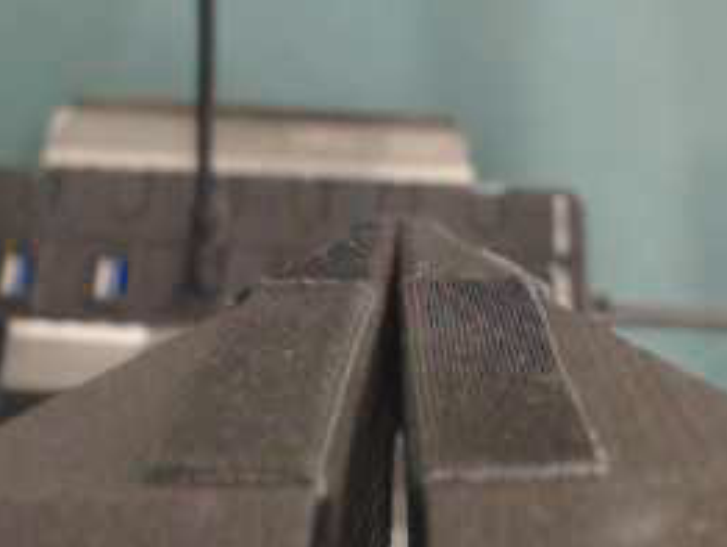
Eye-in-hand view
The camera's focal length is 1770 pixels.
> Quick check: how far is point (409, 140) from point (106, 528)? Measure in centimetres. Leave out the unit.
29.7
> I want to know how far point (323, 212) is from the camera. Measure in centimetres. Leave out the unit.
36.2
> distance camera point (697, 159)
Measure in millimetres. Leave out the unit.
414
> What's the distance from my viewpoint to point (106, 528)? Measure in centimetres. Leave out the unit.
8.2
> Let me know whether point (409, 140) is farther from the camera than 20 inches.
nope
